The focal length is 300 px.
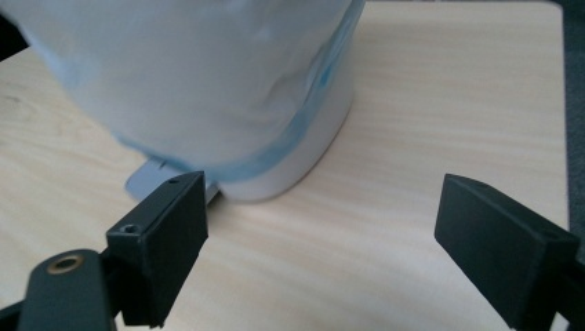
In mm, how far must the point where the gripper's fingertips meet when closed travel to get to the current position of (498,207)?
57

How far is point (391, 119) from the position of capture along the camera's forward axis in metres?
0.248

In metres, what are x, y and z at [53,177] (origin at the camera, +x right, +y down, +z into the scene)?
(-0.229, 0.010, 0.286)

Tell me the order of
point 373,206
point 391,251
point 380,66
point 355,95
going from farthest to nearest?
point 380,66 → point 355,95 → point 373,206 → point 391,251

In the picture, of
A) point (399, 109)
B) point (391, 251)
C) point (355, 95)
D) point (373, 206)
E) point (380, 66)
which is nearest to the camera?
point (391, 251)

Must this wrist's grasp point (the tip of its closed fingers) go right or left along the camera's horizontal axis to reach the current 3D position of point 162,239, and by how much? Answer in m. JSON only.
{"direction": "left", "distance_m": 0.039}

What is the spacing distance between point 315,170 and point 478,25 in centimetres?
24.3

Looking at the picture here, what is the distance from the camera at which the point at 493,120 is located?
22.3 centimetres

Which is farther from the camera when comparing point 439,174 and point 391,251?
point 439,174

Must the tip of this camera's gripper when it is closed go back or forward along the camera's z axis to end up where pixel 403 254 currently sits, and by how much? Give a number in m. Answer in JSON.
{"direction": "forward", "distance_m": 0.060}

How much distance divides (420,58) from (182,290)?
0.292m

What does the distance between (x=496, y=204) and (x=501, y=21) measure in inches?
12.43

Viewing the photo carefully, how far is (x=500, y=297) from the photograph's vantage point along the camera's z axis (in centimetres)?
7.3

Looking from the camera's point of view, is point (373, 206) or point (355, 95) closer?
point (373, 206)

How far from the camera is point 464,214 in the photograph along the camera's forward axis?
0.279 feet

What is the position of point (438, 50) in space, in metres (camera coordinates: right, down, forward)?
(0.149, -0.118, 0.302)

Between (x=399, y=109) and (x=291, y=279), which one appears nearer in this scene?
(x=291, y=279)

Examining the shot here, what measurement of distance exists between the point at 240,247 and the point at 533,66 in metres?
0.272

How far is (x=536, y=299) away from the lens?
6.6cm

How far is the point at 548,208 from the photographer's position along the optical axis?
170mm

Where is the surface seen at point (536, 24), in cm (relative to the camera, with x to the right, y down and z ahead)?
(22.9, -13.3, 27.8)

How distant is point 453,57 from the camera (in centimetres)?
28.8

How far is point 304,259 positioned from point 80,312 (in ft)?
0.476

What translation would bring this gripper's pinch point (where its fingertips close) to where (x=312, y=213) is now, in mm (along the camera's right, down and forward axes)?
(5, 24, 92)

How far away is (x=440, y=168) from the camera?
0.206 metres

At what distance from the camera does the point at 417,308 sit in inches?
6.04
